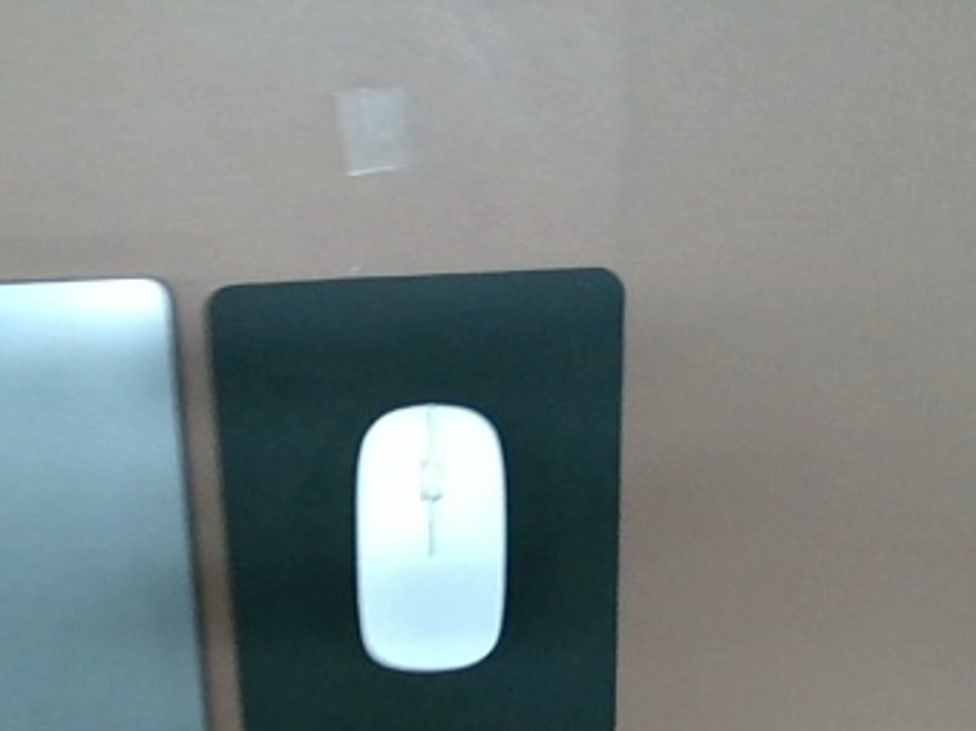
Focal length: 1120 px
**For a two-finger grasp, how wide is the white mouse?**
Approximately 6.1 cm.

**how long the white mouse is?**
Approximately 11.4 cm.

